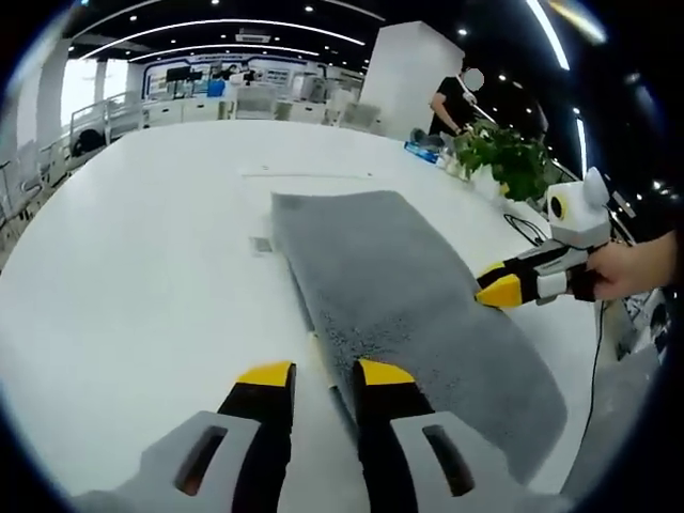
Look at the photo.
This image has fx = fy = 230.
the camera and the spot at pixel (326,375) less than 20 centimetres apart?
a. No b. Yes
b
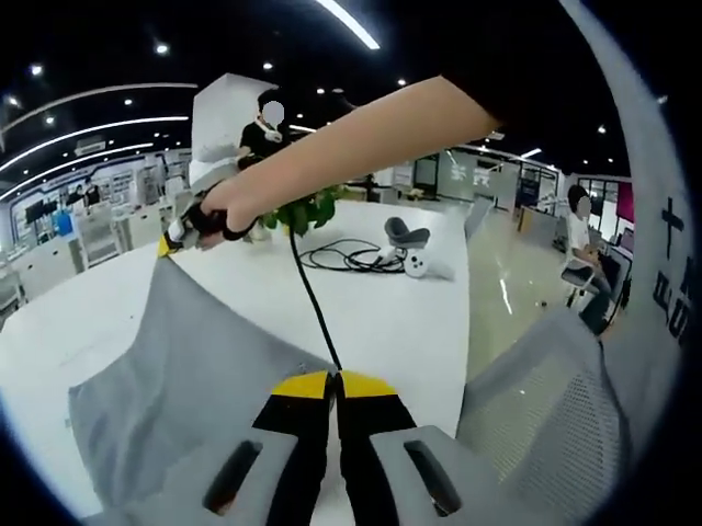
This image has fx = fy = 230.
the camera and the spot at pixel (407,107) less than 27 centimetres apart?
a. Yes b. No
a
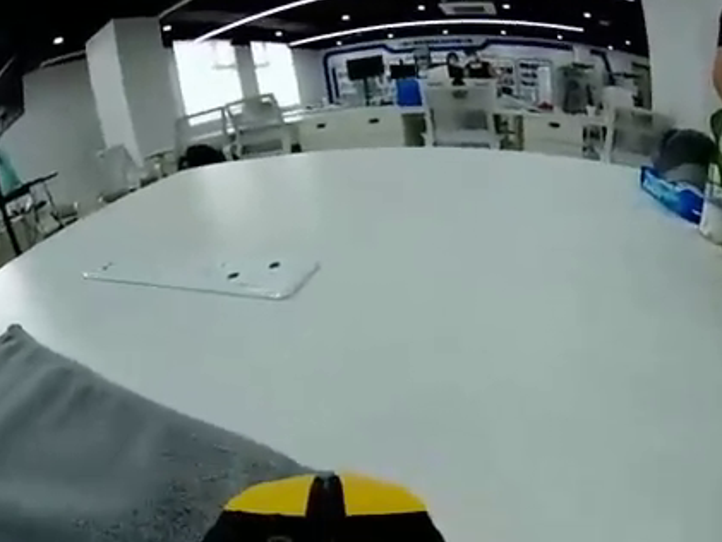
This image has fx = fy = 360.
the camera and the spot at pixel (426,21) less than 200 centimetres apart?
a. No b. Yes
a
